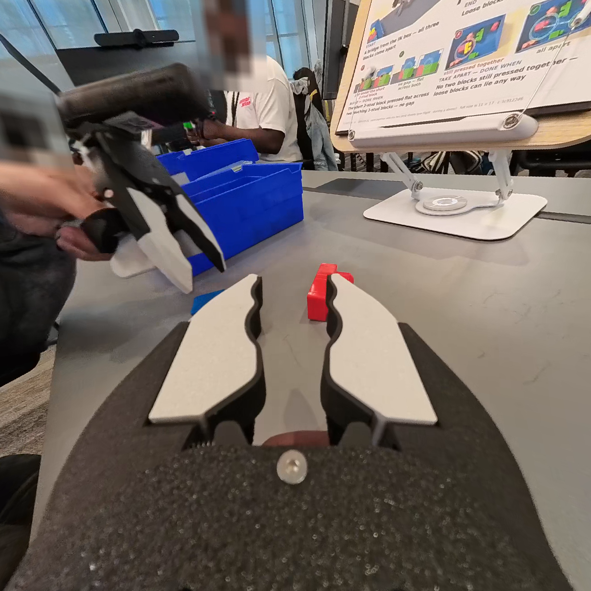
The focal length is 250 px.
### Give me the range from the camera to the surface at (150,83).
18.6 centimeters

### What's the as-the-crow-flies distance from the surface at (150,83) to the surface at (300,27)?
689.9 centimeters

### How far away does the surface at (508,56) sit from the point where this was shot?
23.7 centimeters

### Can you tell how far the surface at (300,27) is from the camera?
484.6 centimeters

